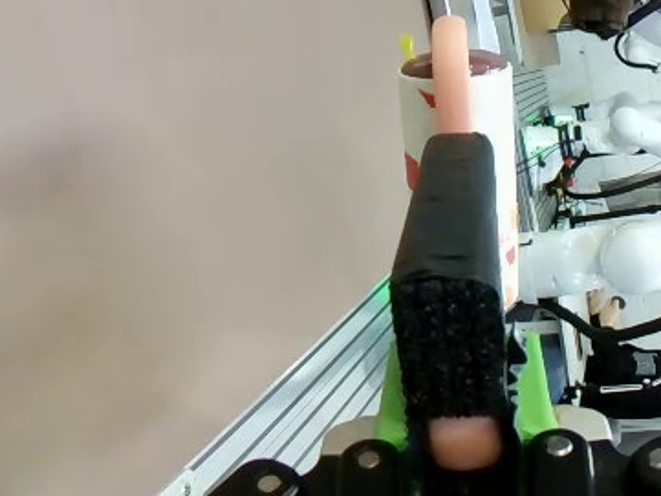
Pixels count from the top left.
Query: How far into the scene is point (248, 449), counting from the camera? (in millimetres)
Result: 386 millimetres.
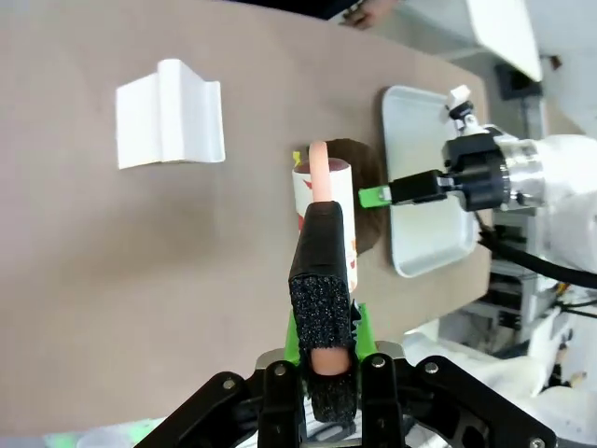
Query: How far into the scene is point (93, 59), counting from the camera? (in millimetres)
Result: 320 millimetres.
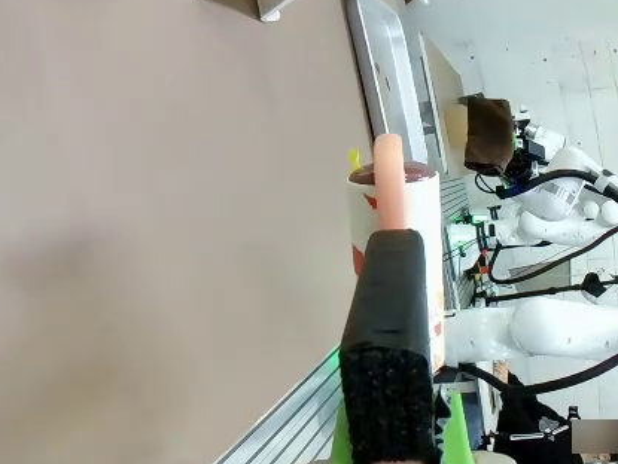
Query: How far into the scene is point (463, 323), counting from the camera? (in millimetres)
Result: 1032 millimetres.
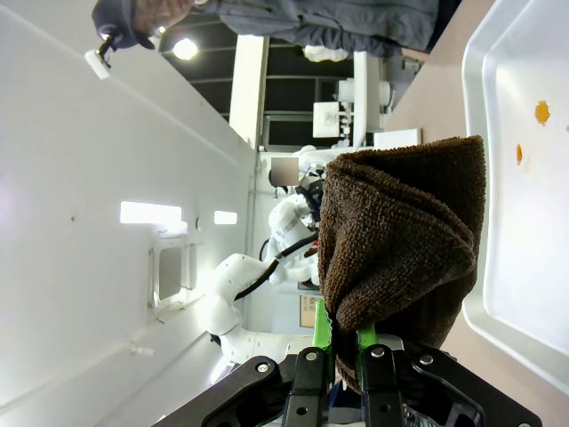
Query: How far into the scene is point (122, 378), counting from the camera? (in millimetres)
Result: 2207 millimetres.
